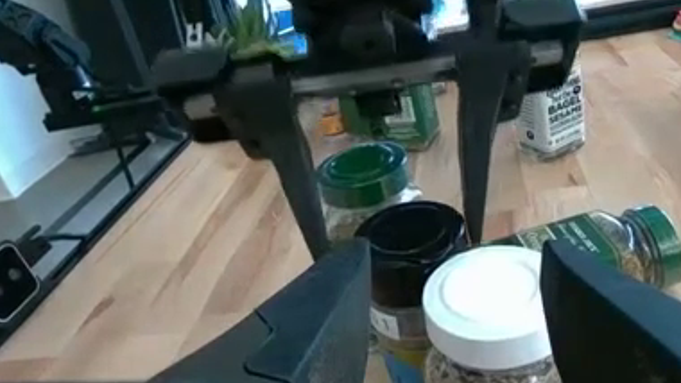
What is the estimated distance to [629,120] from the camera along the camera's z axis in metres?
0.47

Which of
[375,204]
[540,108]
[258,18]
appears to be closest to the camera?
[375,204]

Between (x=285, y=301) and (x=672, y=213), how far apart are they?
35.0 cm

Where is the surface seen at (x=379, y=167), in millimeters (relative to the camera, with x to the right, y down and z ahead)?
(19, -11, 267)

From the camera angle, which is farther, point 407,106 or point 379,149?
point 407,106

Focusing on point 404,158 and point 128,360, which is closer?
point 404,158

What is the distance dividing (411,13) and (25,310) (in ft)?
1.17

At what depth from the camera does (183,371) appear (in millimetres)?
63

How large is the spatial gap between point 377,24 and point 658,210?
0.18 m

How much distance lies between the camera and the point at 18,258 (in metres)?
0.44

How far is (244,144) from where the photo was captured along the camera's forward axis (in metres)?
0.26

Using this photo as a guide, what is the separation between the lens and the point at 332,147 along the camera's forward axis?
576mm

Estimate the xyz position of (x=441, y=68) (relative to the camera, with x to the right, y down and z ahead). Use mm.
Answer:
(45, -54, 248)

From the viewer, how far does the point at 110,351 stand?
0.38 m

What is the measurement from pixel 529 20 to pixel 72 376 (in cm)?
33.1

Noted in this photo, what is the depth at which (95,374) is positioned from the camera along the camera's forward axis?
368mm

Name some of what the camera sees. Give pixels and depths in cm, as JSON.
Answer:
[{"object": "jar", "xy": [409, 260], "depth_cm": 20.7}]

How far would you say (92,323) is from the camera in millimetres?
416
